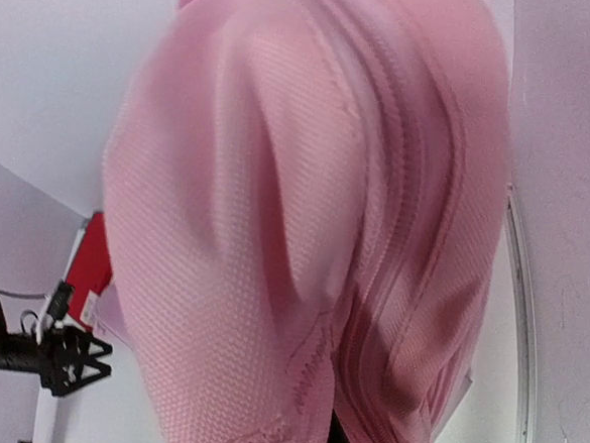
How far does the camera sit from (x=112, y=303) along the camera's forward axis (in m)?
0.73

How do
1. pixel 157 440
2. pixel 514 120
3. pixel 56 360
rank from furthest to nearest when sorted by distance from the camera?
pixel 157 440
pixel 514 120
pixel 56 360

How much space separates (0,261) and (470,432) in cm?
110.5

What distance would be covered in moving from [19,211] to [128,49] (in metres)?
0.70

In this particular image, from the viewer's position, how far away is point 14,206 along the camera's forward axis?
0.77 meters

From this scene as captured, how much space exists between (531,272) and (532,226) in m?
0.07

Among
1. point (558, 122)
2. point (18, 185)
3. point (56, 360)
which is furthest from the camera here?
point (18, 185)

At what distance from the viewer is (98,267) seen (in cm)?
79.0

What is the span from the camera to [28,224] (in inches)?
31.72

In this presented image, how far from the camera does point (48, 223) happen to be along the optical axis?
2.866 feet

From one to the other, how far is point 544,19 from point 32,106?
0.81 meters

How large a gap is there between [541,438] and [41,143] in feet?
3.43

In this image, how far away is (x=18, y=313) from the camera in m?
0.74

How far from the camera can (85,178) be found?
76.5cm

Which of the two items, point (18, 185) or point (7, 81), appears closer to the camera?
point (7, 81)

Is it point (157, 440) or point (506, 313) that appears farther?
point (157, 440)

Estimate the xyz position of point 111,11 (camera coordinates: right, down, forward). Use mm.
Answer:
(-239, -277, 355)

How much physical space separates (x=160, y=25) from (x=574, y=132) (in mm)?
487

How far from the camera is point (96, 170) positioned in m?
0.73

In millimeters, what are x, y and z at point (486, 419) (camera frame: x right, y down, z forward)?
(256, 261, 362)

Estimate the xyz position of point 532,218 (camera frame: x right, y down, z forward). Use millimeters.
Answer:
(330, -3, 407)

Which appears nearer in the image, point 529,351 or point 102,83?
point 529,351

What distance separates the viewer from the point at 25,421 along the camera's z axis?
669mm
